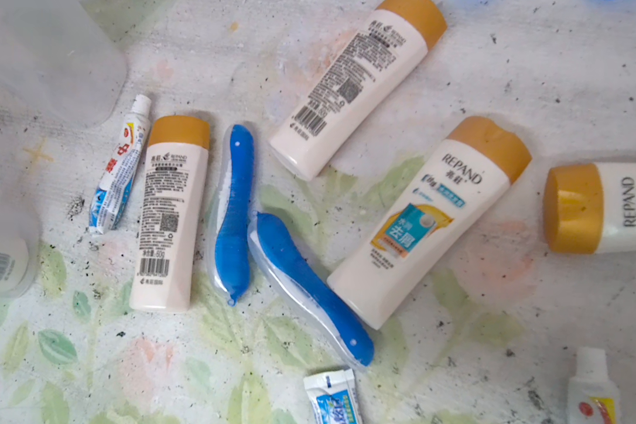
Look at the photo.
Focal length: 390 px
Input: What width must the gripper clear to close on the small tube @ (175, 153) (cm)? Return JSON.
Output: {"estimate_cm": 3.5}
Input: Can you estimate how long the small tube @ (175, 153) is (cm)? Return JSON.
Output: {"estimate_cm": 11.7}
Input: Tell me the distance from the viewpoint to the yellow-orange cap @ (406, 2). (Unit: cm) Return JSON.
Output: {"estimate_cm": 22.9}
